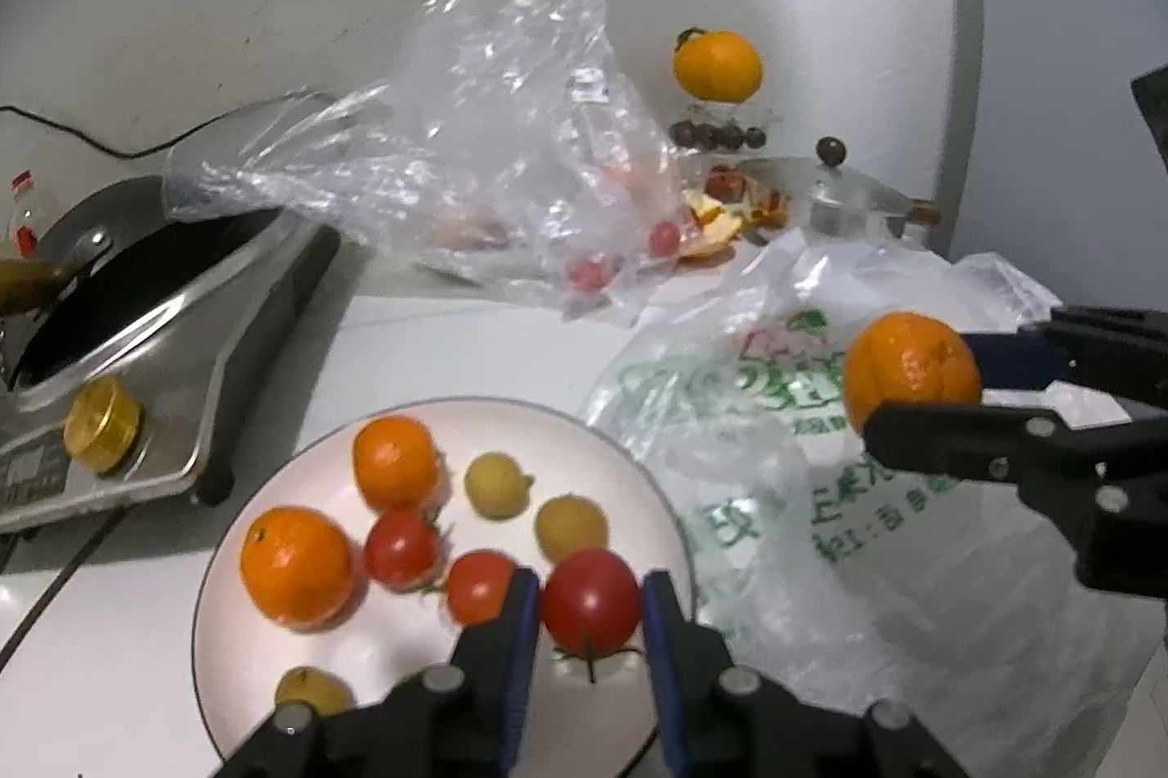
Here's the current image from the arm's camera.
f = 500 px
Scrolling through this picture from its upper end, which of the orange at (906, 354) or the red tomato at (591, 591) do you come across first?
the orange

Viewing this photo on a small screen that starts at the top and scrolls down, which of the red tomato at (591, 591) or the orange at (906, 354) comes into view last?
the red tomato

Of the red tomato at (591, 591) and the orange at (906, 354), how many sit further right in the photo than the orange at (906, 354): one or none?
none

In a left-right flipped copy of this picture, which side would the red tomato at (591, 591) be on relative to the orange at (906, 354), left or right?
right

